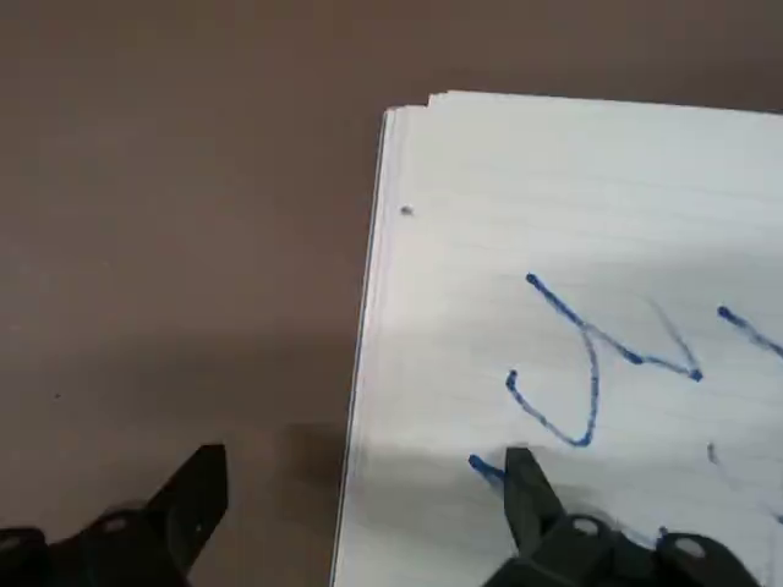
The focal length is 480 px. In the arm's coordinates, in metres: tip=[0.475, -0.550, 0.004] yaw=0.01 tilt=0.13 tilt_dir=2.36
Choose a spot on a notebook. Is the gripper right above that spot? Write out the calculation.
Notebook: at (575, 286)
Going straight down, the gripper lands at: (370, 449)
Offset right in the picture ≈ 0.065 m
Offset up in the picture ≈ 0.054 m
Picture right, in the arm's axes = (cos(yaw), sin(yaw)) = (cos(0.01), sin(0.01)) = (1.000, 0.010)
Picture up, in the arm's axes = (-sin(yaw), cos(yaw)) = (-0.010, 1.000)
Move = offset right × picture right + offset up × picture up = 0.065 × (1.000, 0.010) + 0.054 × (-0.010, 1.000) = (0.064, 0.055) m
Target = tip + move = (0.475, -0.550) + (0.064, 0.055) = (0.539, -0.495) m
Length of the move = √(0.064² + 0.055²) = 0.084 m
Lined up (within 0.02 m)? 0.084 ≥ 0.02, so no
